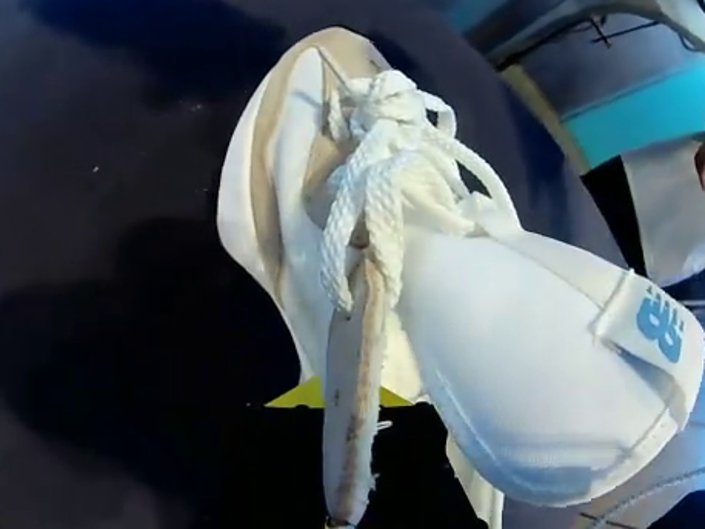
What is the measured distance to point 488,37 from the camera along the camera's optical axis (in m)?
0.556

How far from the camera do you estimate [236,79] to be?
0.209 meters

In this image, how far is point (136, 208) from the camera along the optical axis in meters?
0.176

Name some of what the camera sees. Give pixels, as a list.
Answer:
- shoe (468,303)

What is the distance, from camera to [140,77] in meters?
0.177

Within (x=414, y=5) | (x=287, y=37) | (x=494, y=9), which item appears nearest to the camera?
(x=287, y=37)

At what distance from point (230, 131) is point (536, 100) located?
232.9cm

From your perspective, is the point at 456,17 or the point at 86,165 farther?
the point at 456,17

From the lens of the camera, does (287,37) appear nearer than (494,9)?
Yes

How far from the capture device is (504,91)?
0.352 m

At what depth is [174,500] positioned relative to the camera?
0.164m

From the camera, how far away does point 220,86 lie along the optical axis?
204mm

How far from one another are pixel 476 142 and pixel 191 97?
276 mm

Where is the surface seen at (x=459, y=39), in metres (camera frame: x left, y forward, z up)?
(-0.141, 0.329, 0.286)

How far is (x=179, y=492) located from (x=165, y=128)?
10.30 inches

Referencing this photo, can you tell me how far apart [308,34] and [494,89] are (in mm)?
245

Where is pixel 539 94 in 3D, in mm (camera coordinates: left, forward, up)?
(-1363, 1828, 1198)

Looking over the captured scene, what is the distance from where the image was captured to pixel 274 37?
8.85 inches
